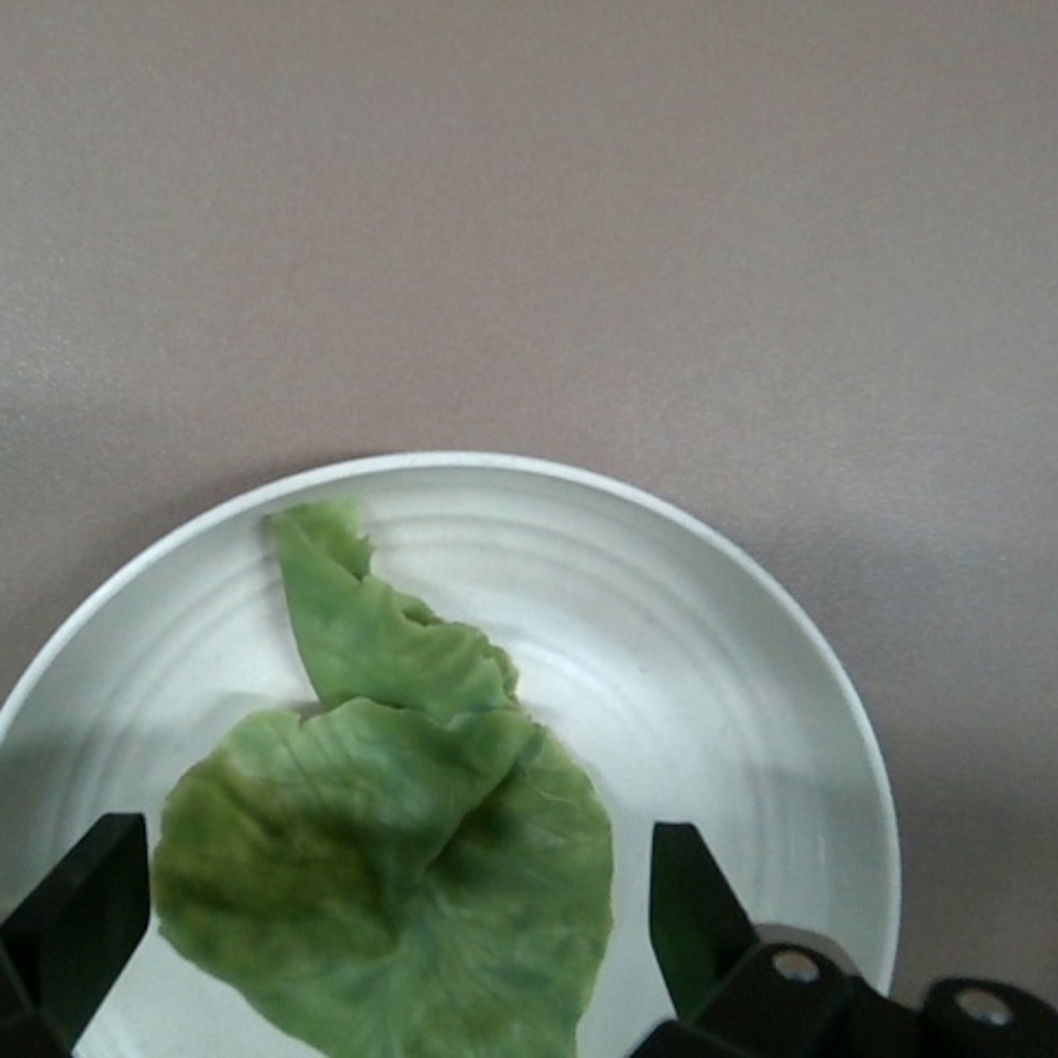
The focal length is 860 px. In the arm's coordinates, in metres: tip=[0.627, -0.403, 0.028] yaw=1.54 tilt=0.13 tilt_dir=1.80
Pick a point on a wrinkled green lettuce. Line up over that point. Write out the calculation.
Wrinkled green lettuce: pixel (386, 865)
Going straight down, the gripper lands at: (398, 848)
Error right in the picture ≈ -0.003 m
Error up in the picture ≈ -0.004 m
Picture right, in the arm's axes = (cos(yaw), sin(yaw)) = (cos(1.54), sin(1.54)) = (0.031, 1.000)
Picture up, in the arm's axes = (-sin(yaw), cos(yaw)) = (-1.000, 0.031)
Move = error right × picture right + error up × picture up = -0.003 × (0.031, 1.000) + (-0.004) × (-1.000, 0.031) = (0.004, -0.003) m
Goal = tip + move = (0.627, -0.403) + (0.004, -0.003) = (0.631, -0.406) m
Length of the move = √(0.004² + (-0.003)²) = 0.005 m
Already lined up (within 0.02 m)? 0.005 < 0.02, so yes
